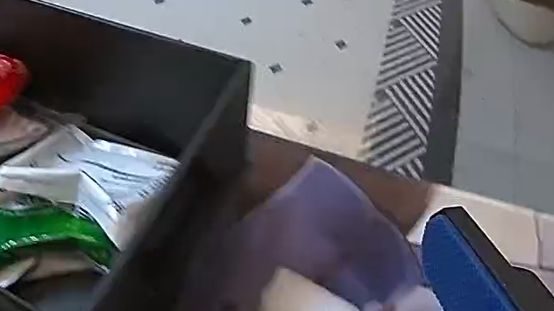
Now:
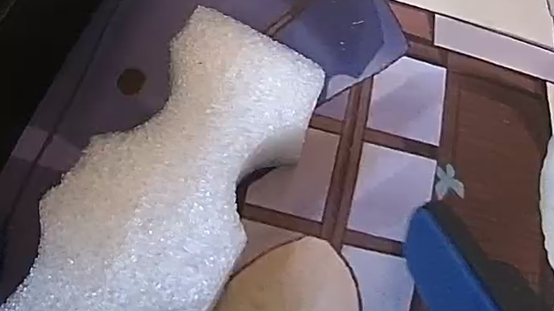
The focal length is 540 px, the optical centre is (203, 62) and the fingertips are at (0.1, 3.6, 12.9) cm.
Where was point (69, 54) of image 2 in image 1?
[185, 290]
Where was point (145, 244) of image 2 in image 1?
out of view
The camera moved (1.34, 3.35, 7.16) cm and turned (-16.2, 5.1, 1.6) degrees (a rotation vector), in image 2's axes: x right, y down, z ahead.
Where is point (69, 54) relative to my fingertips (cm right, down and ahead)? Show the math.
Match in image 1: (185, 290)
Lens distortion: large, but it mostly cancels out here
Without the rotation = (185, 290) rotated by (16.2, -5.1, -1.6) degrees = (143, 127)
Disparity in x = 143 - 69 = 74 px
Pixels from centre = 143 - 203 = -60 px
Depth = (focal length * move right - pixels from centre * move ahead) / disparity = (540 * 1.34 - (-60) * 7.16) / 74 = (723.6 - (-429.6)) / 74 = 1153.2 / 74 = 15.6 cm
Right of the camera = (x - centre x) * depth / focal length = (69 - 203) * 15.6 / 540 = -3.9 cm
Down from the camera = (y - centre y) * depth / focal length = (54 - 62) * 15.6 / 540 = -0.2 cm
From the fingertips = (right, down, depth) - fingertips = (-3.9, -0.2, 15.6) - (0.1, 3.6, 12.9) = (-4.0, -3.8, 2.7) cm
Between the fingers? no
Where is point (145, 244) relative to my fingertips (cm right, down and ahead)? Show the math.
Match in image 1: out of view, so can't triangulate
Estimated depth ~ 9.9 cm
Right of the camera ~ -1.1 cm
Down from the camera ~ 3.5 cm
From the fingertips = (right, down, depth) - fingertips = (-1.1, 3.5, 9.9) - (0.1, 3.6, 12.9) = (-1.2, -0.1, -3.0) cm
Between the fingers? maybe
